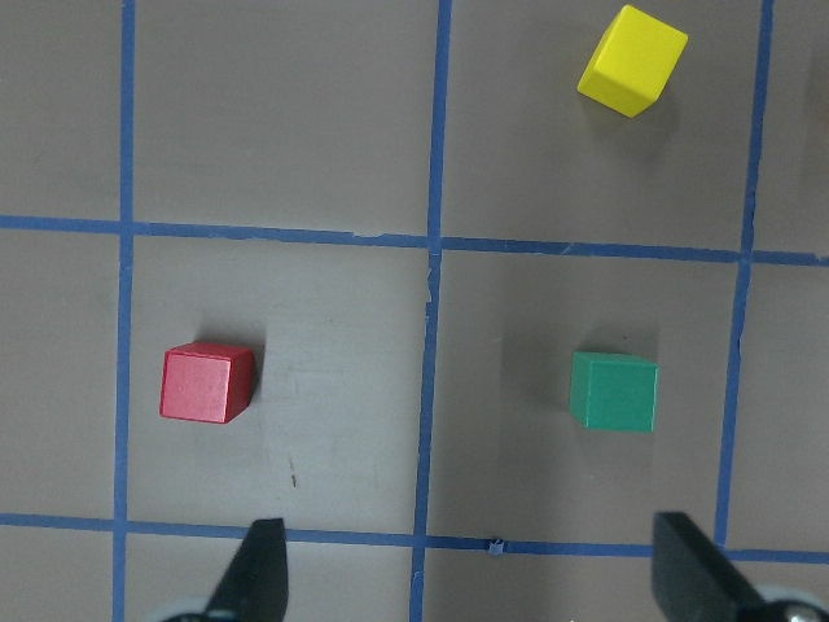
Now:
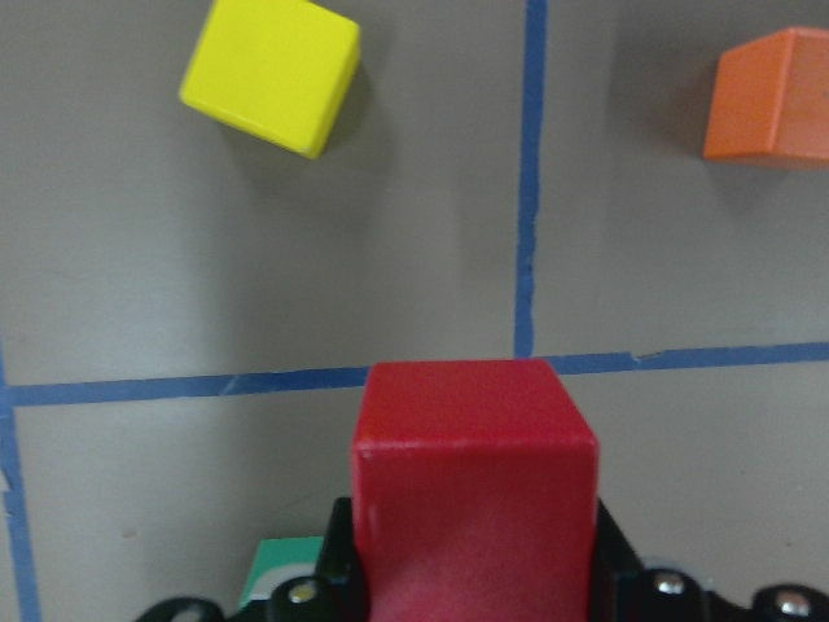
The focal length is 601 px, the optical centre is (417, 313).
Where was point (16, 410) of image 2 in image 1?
[443, 251]
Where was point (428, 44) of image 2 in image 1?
[702, 60]
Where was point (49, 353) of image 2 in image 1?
[468, 219]
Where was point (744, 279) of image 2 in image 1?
out of view
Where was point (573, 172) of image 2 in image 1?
[782, 137]
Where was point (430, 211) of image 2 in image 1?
[695, 154]
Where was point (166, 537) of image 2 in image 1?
[515, 342]
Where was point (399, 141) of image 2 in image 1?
[681, 112]
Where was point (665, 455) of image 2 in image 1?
out of view
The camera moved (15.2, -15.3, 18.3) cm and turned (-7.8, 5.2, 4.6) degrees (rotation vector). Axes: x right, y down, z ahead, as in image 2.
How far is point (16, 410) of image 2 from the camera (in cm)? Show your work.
Same point in image 1: (443, 251)
Lens distortion: small
With the camera's turn undone = (443, 251) rotated by (7.8, -5.2, -4.6) degrees = (380, 167)
Parallax in x = 380 - 16 = 364 px
Pixels from centre = 380 - 417 = -37 px
Depth = (focal length * move right - pixels from centre * move ahead) / parallax = (601 * 15.2 - (-37) * 18.3) / 364 = (9135.2 - (-677.1)) / 364 = 9812.3 / 364 = 27.0 cm
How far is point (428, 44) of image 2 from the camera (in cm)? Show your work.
Same point in image 1: (702, 60)
Lens distortion: small
With the camera's turn undone = (702, 60) rotated by (7.8, -5.2, -4.6) degrees = (631, -52)
Parallax in x = 631 - 428 = 203 px
Pixels from centre = 631 - 417 = 214 px
Depth = (focal length * move right - pixels from centre * move ahead) / parallax = (601 * 15.2 - 214 * 18.3) / 203 = (9135.2 - 3916.2) / 203 = 5219 / 203 = 25.7 cm
